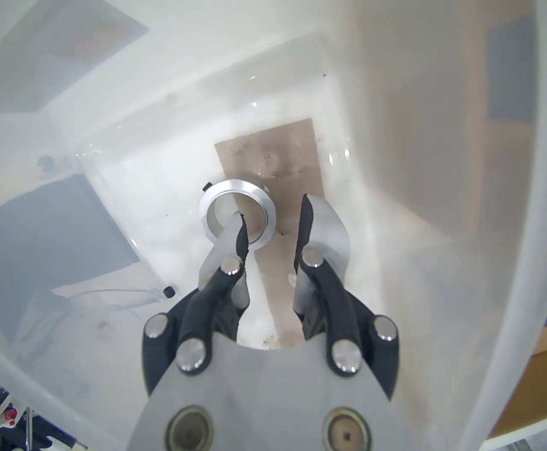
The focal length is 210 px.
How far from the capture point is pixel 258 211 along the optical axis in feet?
0.445

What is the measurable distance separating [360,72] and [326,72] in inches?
0.68

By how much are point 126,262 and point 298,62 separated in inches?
7.19

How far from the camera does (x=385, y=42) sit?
0.097 m

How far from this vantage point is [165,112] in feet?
0.374

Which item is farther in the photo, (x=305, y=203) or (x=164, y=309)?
(x=164, y=309)

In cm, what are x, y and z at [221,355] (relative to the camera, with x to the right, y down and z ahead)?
(-1.5, 4.1, 5.9)

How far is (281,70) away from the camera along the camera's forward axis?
10.4 cm

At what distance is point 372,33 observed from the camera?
0.096 metres

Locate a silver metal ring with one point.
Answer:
[231, 185]

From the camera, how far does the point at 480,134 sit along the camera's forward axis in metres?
0.114

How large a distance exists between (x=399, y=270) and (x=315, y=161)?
10.7cm

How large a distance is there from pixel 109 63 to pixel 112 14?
2.4cm

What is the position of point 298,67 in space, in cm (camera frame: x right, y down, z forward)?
(1.3, -7.8, 10.4)

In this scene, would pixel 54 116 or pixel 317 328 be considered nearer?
pixel 317 328

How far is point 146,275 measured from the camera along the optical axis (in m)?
0.163

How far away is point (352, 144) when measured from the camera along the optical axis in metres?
0.118

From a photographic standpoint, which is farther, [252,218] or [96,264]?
[96,264]

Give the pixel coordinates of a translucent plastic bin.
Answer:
[525, 212]
